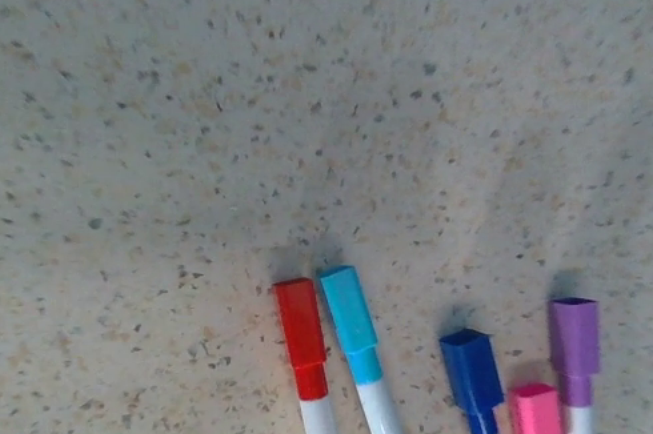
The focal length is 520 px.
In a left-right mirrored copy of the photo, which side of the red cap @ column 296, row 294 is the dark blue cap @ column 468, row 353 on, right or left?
left

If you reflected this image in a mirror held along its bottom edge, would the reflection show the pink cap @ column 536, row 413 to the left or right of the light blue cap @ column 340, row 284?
right

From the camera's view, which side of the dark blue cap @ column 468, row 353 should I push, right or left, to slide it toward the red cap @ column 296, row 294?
right

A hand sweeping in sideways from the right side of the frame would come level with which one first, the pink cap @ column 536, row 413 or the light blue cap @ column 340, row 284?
the pink cap

